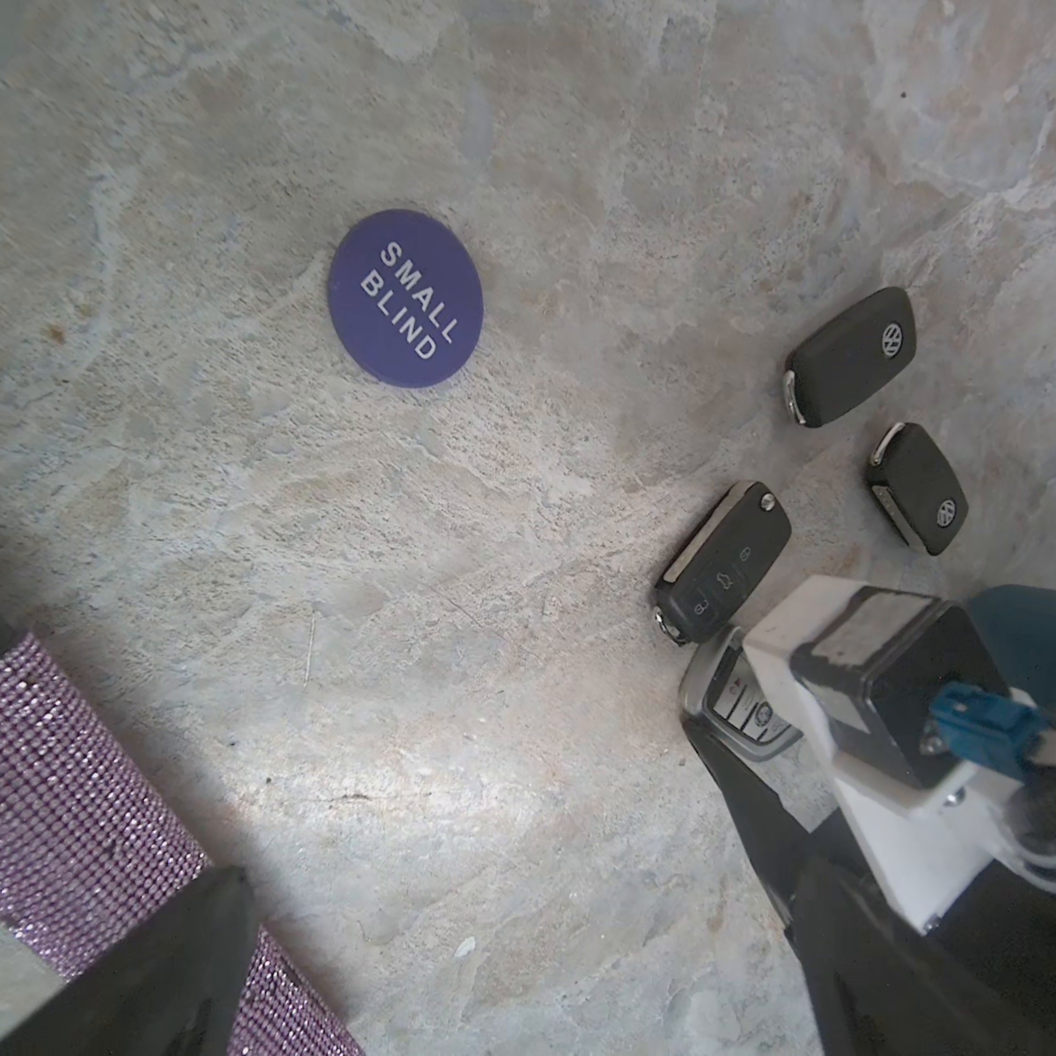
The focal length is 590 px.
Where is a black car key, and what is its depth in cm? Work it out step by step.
Location: (740, 537)
Endpoints: (667, 634), (775, 495)
Size in pixels = √((775 − 667)² + (634 − 495)²) = 176 px
True size ≈ 6.7 cm
Distance = focal length × true size ÷ size in pixels = 590 × 6.7 ÷ 176 = 22.5 cm
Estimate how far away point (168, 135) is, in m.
0.149
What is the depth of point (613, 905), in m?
0.263
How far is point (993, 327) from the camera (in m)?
0.292
